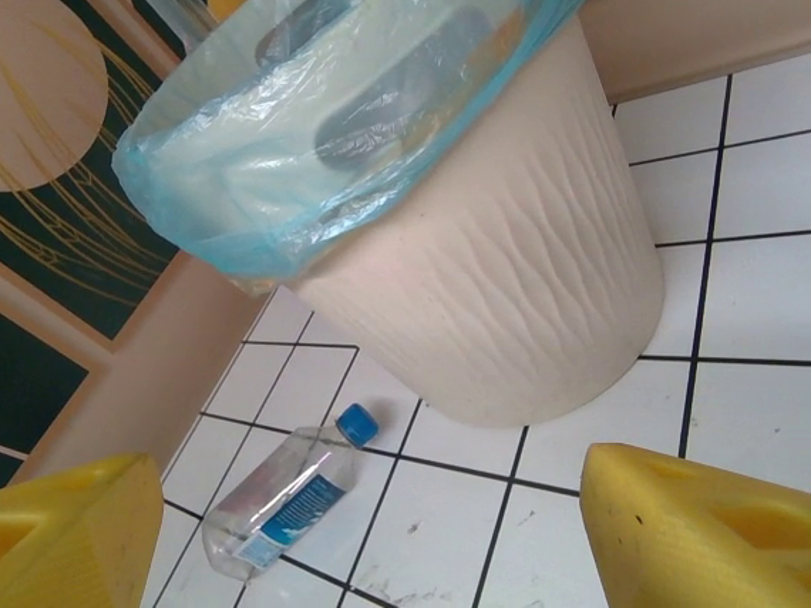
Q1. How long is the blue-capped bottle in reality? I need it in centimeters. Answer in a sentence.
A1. It's 16.4 centimeters long.

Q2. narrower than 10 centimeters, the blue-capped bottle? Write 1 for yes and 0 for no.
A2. 1

